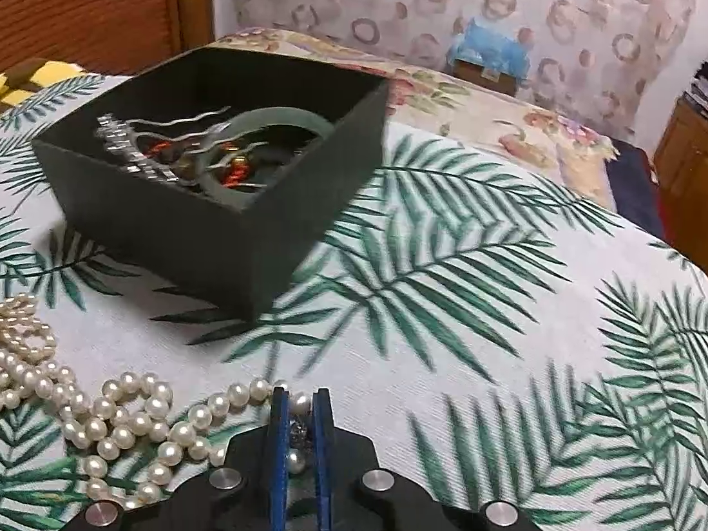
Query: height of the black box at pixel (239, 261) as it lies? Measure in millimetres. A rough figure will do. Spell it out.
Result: fifty-seven millimetres
